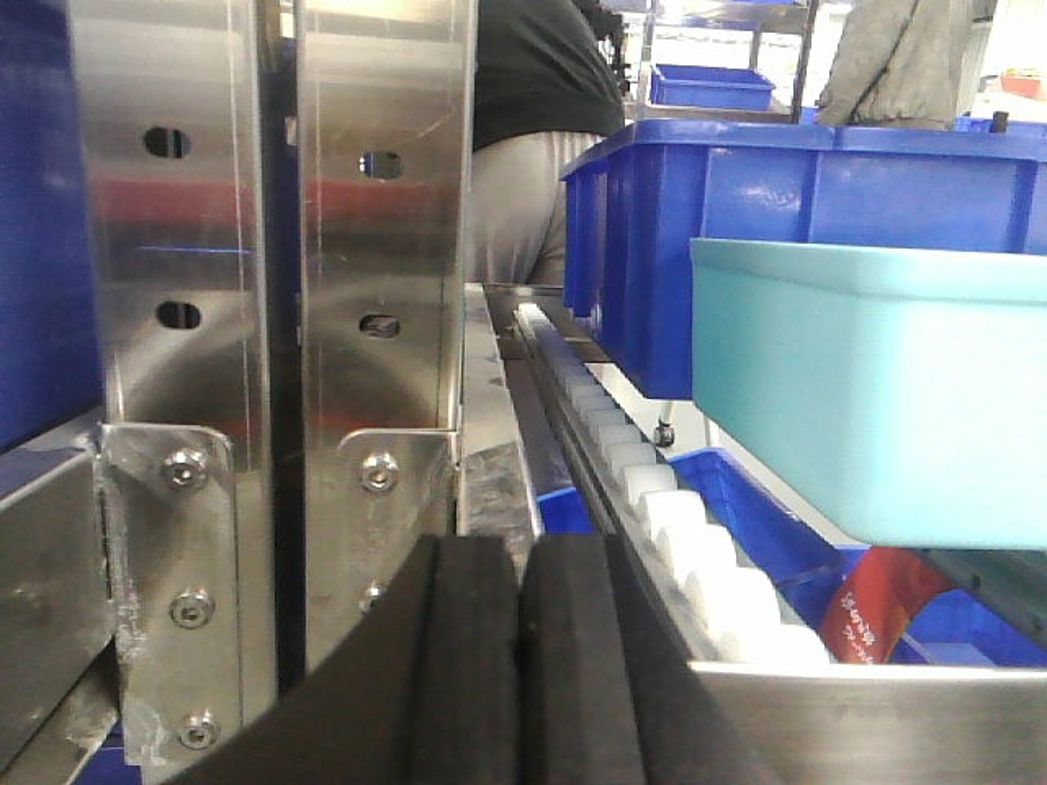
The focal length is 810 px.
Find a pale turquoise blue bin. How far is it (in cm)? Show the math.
Location: (877, 372)
Edges: (866, 540), (872, 248)
Apparent size = sqrt((872 - 866)^2 + (540 - 248)^2) = 292 px
Physical size ≈ 10.3 cm
Distance from the camera = focal length * physical size / apparent size = 810 * 10.3 / 292 = 28.6 cm
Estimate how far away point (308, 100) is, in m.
0.219
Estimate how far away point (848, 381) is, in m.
0.288
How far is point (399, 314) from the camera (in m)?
0.252
